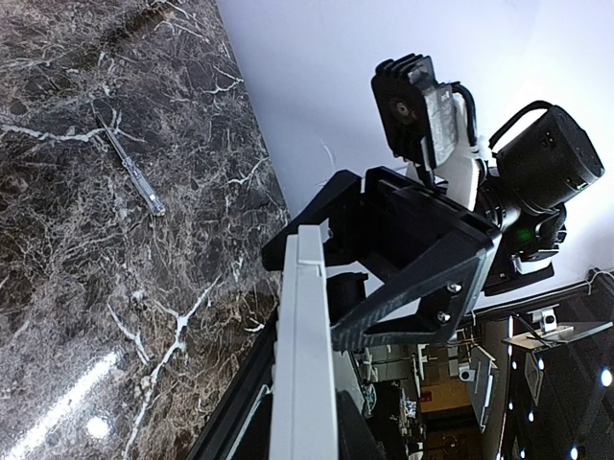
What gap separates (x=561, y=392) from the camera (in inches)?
124.04

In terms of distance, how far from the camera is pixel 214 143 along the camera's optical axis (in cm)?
48.0

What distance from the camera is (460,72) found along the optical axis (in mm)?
578

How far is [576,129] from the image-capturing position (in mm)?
159

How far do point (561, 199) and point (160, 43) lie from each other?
49.3cm

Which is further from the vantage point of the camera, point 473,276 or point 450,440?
point 450,440

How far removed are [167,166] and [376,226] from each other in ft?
0.894

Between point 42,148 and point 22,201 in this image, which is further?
point 42,148

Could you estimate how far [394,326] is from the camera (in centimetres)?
15.9

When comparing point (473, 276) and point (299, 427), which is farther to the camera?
point (473, 276)

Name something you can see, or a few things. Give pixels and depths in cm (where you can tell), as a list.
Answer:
- clear handle (129,163)
- remote (305,364): 8.1 cm

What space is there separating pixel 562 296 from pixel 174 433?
902 mm

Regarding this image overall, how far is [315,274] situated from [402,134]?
9.4 centimetres

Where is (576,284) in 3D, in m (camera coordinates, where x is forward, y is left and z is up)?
(0.649, -0.733, -0.140)

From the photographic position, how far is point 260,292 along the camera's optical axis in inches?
20.22

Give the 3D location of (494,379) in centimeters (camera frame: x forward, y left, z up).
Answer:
(63.6, -46.7, -35.5)

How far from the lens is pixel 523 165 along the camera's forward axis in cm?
17.5

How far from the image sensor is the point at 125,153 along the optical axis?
0.302 meters
